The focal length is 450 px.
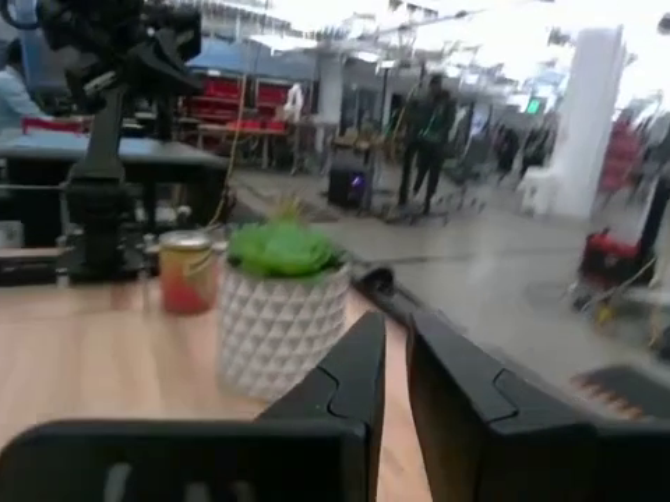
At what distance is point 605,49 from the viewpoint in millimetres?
4494

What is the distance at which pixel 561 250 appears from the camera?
4.652 meters

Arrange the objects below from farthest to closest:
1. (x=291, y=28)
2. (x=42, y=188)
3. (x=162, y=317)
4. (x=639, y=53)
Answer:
(x=291, y=28)
(x=639, y=53)
(x=42, y=188)
(x=162, y=317)

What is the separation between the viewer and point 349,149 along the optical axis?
18.359 ft

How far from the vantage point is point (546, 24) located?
16.145ft

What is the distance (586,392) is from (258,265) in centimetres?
231.5

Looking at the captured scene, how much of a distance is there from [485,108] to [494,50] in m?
0.640

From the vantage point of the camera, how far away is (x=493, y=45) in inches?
204.85

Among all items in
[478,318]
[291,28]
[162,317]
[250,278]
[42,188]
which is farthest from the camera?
[291,28]

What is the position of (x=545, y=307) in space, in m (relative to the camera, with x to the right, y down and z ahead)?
(1.543, 0.415, 3.279)

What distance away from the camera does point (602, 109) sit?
182.24 inches

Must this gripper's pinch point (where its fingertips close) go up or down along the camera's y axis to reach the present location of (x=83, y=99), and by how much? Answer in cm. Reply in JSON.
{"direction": "up", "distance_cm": 17.7}

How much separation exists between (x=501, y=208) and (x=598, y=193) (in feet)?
3.541

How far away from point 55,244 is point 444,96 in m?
5.062

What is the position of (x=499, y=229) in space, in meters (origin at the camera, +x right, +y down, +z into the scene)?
(1.903, -0.249, 5.217)

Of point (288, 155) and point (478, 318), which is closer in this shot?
point (478, 318)

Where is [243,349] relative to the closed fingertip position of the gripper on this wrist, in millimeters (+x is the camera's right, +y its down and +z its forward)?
(-101, 73, 326)

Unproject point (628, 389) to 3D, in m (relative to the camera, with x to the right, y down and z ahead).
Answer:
(1.499, 0.709, 2.243)

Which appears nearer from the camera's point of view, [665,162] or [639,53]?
[665,162]

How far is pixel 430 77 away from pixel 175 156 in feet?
15.811

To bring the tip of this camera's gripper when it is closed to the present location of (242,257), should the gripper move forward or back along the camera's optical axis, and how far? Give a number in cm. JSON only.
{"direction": "forward", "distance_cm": 32.4}

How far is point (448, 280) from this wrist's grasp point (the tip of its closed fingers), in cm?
372.2

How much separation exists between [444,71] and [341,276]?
18.138ft

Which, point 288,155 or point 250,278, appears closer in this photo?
point 250,278

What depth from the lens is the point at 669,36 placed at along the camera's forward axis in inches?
162.39

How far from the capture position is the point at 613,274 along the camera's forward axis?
350.7 cm

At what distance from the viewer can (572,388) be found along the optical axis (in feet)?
7.272
